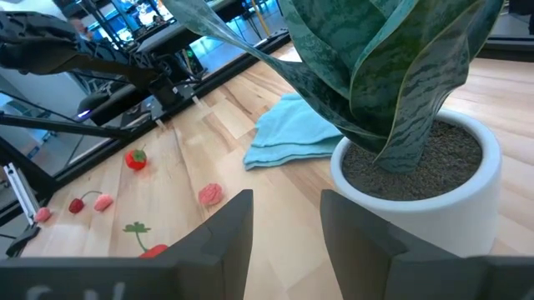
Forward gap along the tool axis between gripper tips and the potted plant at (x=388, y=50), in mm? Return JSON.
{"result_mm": 13}

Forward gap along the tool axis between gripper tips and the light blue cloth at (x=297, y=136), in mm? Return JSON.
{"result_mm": 245}

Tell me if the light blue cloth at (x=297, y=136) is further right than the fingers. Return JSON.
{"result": true}

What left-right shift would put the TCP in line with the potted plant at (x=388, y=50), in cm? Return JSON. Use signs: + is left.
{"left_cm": -3.6}

